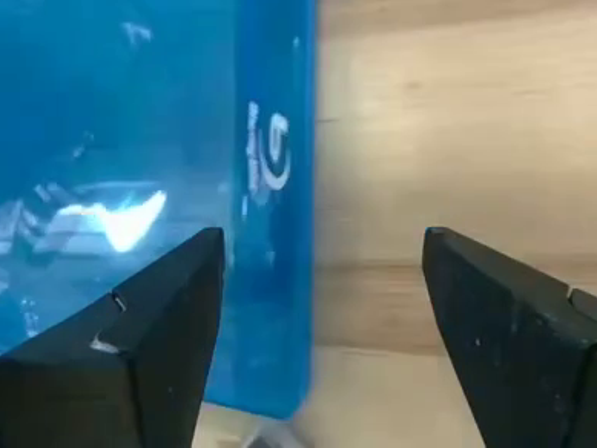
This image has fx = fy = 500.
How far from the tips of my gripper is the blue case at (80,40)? Approx. 103 millimeters
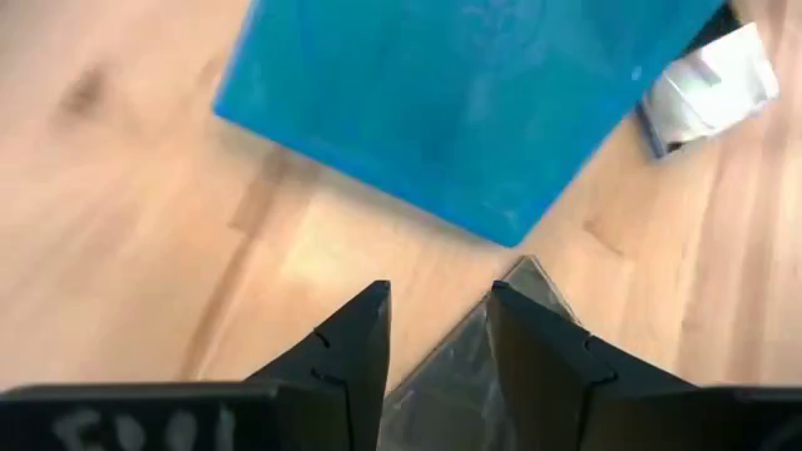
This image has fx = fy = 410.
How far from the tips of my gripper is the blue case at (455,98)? Approx. 82 millimeters
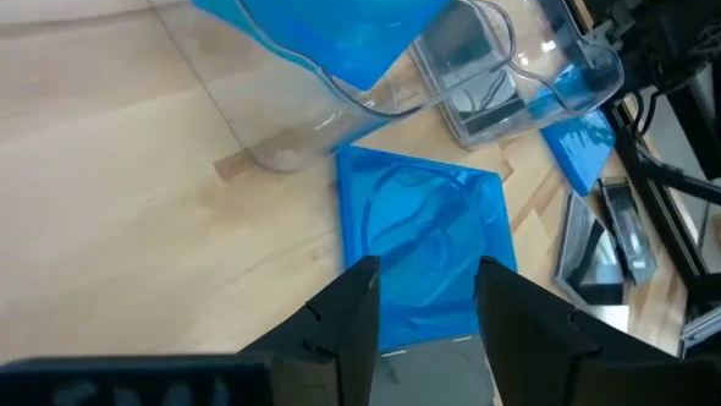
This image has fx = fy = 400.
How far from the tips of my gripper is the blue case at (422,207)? Approx. 207 millimeters
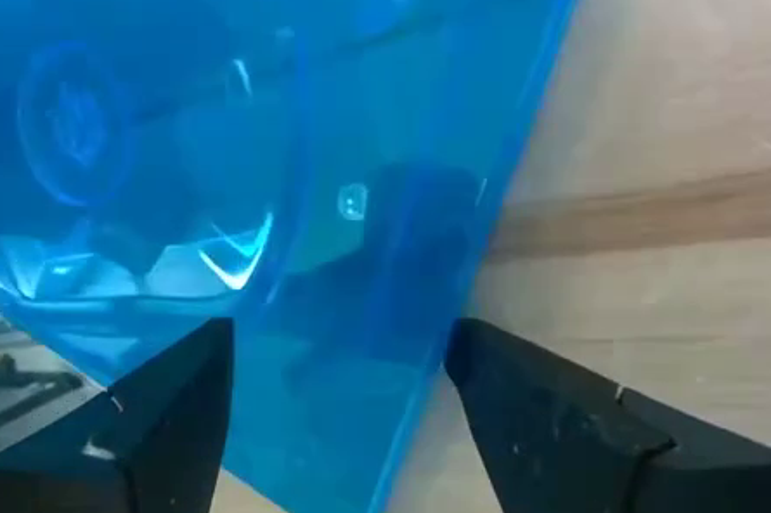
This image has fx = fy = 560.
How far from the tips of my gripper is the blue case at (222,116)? Approx. 55 millimeters
